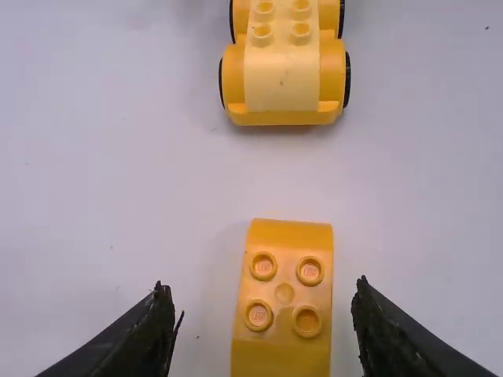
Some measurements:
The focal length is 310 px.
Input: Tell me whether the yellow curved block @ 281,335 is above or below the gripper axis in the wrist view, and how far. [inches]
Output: 0.4 inches down.
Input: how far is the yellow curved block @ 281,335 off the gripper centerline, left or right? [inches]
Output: 0.3 inches right.
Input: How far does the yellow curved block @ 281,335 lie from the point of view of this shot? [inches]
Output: Around 3.8 inches.
